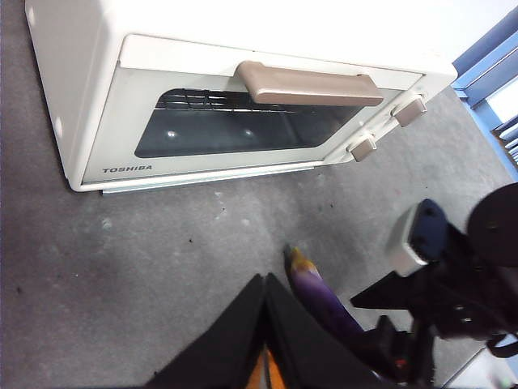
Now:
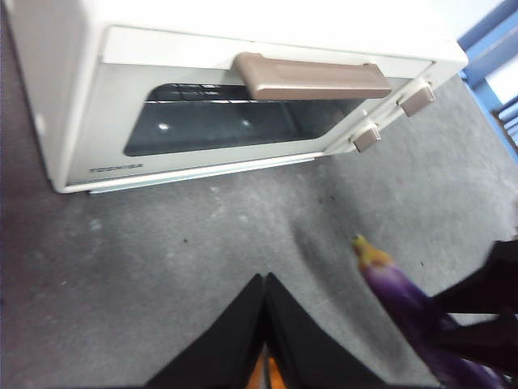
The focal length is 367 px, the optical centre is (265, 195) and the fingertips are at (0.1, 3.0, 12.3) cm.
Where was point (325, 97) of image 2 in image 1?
[321, 103]
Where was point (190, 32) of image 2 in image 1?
[199, 41]
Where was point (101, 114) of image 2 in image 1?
[117, 116]
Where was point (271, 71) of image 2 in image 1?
[271, 78]
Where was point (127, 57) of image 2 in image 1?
[143, 62]
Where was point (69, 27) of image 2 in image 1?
[92, 35]
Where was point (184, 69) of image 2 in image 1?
[193, 75]
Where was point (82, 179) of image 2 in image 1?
[97, 178]
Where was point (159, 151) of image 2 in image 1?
[168, 154]
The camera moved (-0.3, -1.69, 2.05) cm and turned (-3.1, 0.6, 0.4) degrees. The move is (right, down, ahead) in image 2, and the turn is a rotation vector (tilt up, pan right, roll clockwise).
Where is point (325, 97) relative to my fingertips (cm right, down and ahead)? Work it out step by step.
Same point in image 1: (321, 103)
Lens distortion: small
Without the rotation = (321, 103) rotated by (3.1, -0.6, -0.4) degrees = (317, 81)
Parallax in y = 81 − 97 = -16 px
Pixels from centre = 81 − 195 = -114 px
Depth = (focal length × move down − pixels from centre × move ahead) / parallax = (367 × (-1.69) − (-114) × 2.05) / (-16) = (-620.23 − (-233.7)) / (-16) = -386.53 / (-16) = 24.2 cm
Right of the camera = (x − centre x) × depth / focal length = (325 − 265) × 24.2 / 367 = 4.0 cm
Down from the camera = (y − centre y) × depth / focal length = (97 − 195) × 24.2 / 367 = -6.5 cm
Offset = (right, down, depth) − fingertips = (4.0, -6.5, 24.2) − (0.1, 3.0, 12.3) = (3.9, -9.5, 11.9) cm
Between the fingers? no
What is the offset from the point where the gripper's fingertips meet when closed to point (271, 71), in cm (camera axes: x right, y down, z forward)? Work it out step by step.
Same point in image 1: (271, 78)
Lens distortion: small
Without the rotation = (271, 78) rotated by (3.1, -0.6, -0.4) degrees = (266, 56)
Parallax in y = 56 − 71 = -15 px
Pixels from centre = 56 − 195 = -139 px
Depth = (focal length × move down − pixels from centre × move ahead) / parallax = (367 × (-1.69) − (-139) × 2.05) / (-15) = (-620.23 − (-284.95)) / (-15) = -335.28 / (-15) = 22.4 cm
Right of the camera = (x − centre x) × depth / focal length = (271 − 265) × 22.4 / 367 = 0.4 cm
Down from the camera = (y − centre y) × depth / focal length = (71 − 195) × 22.4 / 367 = -7.6 cm
Offset = (right, down, depth) − fingertips = (0.4, -7.6, 22.4) − (0.1, 3.0, 12.3) = (0.3, -10.6, 10.1) cm
Between the fingers? no
